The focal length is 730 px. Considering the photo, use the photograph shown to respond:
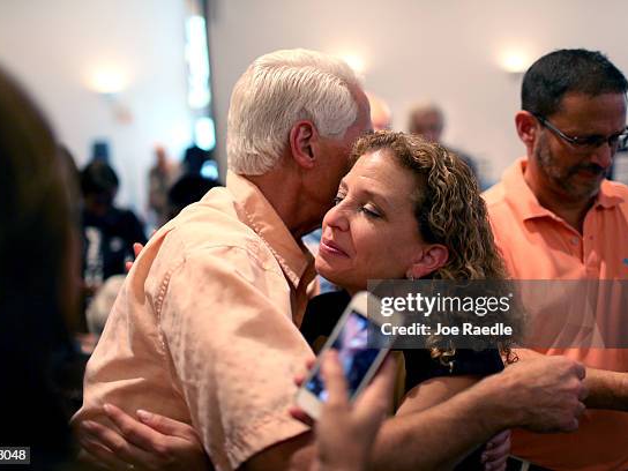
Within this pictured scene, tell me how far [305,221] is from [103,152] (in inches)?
223

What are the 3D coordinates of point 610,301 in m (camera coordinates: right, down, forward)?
(0.76, 0.17, 1.89)

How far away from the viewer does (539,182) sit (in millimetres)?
2031

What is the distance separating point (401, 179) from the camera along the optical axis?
4.69 feet

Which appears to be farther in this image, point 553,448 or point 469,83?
point 469,83

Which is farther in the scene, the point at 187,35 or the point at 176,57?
the point at 176,57

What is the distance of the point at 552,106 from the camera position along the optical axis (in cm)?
198

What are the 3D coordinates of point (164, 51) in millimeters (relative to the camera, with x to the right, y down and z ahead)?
(-1557, -1918, 7588)

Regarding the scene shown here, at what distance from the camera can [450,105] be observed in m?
4.87

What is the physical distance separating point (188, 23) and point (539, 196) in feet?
12.3

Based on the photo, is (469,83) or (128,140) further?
(128,140)

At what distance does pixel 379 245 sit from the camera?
1.43 meters

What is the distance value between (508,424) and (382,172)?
52 cm

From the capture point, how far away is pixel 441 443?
3.84ft

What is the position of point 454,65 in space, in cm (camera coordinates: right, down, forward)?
(93, -113, 484)

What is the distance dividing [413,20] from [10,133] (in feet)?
14.0

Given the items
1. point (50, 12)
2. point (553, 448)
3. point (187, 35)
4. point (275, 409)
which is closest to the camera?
point (275, 409)

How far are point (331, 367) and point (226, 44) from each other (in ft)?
11.9

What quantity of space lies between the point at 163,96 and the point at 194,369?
6845 mm

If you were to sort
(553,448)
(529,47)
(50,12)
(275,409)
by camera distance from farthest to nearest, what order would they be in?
(50,12) → (529,47) → (553,448) → (275,409)

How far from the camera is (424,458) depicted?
1.16 metres

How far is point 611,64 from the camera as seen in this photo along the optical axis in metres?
1.96

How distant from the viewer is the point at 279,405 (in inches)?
43.6
